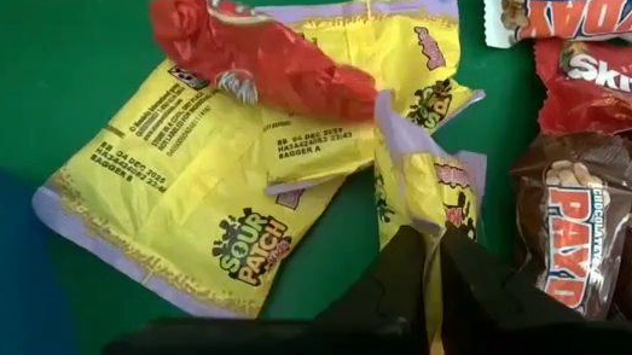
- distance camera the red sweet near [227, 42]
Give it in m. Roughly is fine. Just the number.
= 0.12
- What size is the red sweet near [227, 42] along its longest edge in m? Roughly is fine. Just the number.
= 0.08
